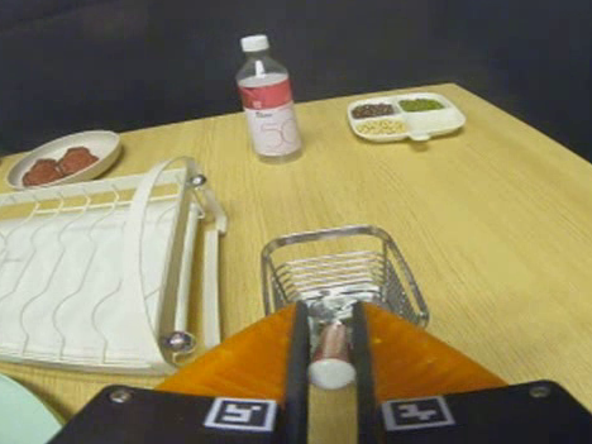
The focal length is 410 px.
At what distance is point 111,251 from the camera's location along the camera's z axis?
38.5 cm

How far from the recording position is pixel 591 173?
16.08 inches

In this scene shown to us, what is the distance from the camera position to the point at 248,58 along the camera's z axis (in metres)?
0.437

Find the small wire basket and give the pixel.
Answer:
(342, 271)

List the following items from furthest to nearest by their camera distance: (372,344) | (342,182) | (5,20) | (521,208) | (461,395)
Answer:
(5,20)
(342,182)
(521,208)
(372,344)
(461,395)

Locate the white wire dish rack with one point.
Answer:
[41,271]

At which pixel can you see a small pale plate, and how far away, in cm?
[65,158], 59.4 cm

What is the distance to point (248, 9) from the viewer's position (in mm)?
604

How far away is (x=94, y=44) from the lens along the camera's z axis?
0.620 metres

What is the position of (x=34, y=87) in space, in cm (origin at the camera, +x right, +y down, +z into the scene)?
(-52.3, -28.0, 66.2)

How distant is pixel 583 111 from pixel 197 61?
0.808 metres

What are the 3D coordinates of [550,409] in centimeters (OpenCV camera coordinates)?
(5.1, 4.7, 6.6)

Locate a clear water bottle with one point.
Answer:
(270, 100)

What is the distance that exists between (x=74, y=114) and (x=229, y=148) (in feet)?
1.259

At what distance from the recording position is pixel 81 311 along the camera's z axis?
314 mm

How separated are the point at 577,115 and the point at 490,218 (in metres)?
0.623

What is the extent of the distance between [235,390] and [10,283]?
0.382 meters

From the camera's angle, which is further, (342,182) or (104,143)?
(104,143)

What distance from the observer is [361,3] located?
23.80 inches

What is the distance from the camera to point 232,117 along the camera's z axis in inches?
27.36

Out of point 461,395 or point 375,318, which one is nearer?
point 461,395

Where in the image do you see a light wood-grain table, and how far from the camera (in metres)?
(534, 251), 0.320 metres

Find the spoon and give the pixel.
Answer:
(330, 356)
